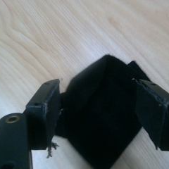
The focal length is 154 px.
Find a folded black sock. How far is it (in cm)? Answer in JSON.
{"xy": [103, 112], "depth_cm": 13.7}
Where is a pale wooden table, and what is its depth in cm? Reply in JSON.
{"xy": [4, 42], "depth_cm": 19.2}
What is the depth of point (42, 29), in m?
0.197
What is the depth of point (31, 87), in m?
0.165
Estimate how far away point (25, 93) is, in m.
0.163
